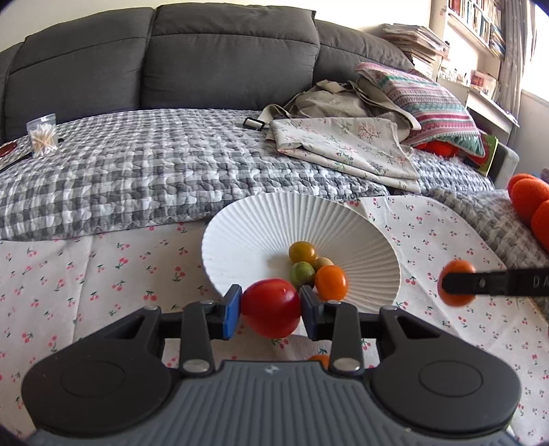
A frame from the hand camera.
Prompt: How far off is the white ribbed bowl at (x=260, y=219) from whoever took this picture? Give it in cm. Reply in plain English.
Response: The white ribbed bowl at (x=260, y=219) has a depth from the camera of 32.0cm.

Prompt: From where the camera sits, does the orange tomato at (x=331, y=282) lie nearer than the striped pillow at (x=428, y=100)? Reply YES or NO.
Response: YES

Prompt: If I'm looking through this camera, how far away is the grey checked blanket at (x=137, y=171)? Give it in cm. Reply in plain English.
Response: From the look of it, the grey checked blanket at (x=137, y=171) is 32.3cm from the camera.

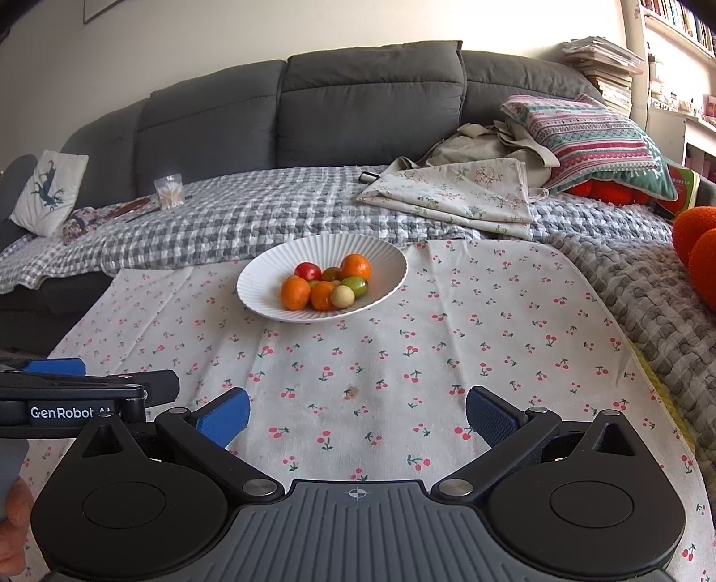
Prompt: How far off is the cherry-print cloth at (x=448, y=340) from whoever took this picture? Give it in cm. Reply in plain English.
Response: The cherry-print cloth at (x=448, y=340) has a depth from the camera of 34.7cm.

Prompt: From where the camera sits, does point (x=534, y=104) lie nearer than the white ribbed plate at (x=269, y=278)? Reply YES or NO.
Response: NO

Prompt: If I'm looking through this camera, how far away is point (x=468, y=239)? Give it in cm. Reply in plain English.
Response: From the look of it, point (x=468, y=239) is 49.3cm from the camera.

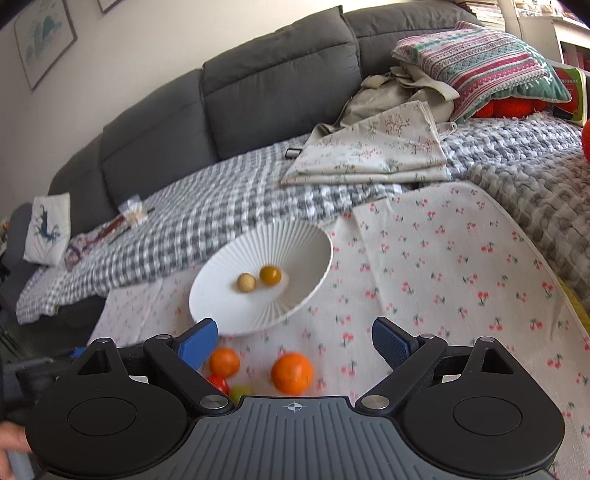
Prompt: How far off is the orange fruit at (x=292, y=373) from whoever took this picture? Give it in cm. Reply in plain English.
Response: The orange fruit at (x=292, y=373) has a depth from the camera of 23.9cm.

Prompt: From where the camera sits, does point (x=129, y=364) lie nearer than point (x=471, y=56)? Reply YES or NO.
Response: YES

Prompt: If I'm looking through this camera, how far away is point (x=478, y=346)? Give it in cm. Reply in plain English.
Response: From the look of it, point (x=478, y=346) is 7.5cm from the camera.

